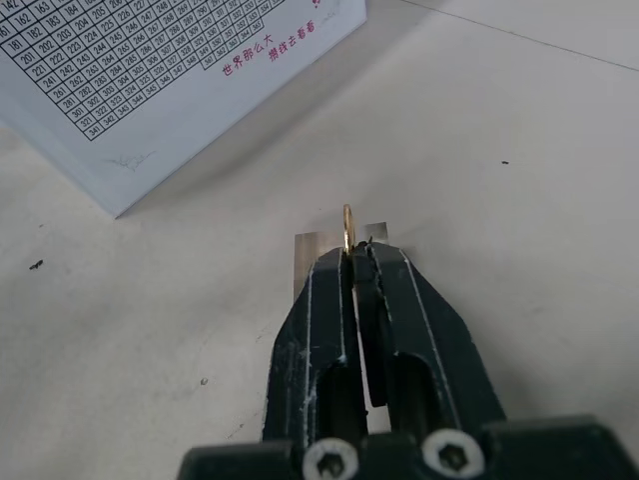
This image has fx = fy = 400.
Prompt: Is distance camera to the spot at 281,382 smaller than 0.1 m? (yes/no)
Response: yes

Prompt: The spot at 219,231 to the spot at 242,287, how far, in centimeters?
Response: Roughly 2.9 cm in a straight line.

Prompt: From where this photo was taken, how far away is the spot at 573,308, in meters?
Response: I'd estimate 0.110 m.

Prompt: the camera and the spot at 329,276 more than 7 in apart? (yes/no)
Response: no

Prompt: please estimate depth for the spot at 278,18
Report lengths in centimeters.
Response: Roughly 17.6 cm.

